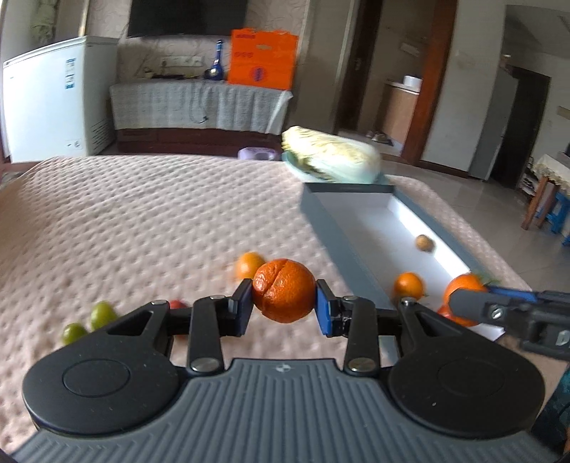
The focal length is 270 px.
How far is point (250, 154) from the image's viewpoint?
1643 mm

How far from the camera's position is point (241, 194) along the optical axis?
0.41 meters

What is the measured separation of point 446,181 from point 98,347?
2.96 metres

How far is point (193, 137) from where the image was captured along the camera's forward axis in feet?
5.43

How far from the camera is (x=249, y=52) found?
4.592 feet

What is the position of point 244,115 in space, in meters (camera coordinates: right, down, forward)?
(-0.256, -0.705, 1.636)

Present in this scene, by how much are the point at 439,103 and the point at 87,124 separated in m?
2.99

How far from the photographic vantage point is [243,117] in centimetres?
164.2

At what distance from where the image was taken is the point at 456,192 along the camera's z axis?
84.64 inches

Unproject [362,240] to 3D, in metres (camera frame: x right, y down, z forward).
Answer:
(0.106, 0.023, 0.348)

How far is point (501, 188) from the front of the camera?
2.84m

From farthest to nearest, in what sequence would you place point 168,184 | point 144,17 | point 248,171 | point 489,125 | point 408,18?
point 408,18 → point 489,125 → point 144,17 → point 248,171 → point 168,184

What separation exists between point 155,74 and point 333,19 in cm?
147.8

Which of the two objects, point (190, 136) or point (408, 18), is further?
point (408, 18)

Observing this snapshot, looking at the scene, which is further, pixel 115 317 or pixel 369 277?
pixel 369 277

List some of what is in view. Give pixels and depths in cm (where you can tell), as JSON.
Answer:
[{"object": "grey box", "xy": [335, 232], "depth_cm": 29.2}, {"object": "red fruit", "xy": [177, 305]}, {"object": "plate", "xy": [296, 168]}, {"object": "white freezer", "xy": [50, 100]}, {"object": "covered cabinet", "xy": [200, 103], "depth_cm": 153.5}]

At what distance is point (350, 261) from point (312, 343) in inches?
3.67

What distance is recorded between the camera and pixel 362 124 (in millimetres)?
3383
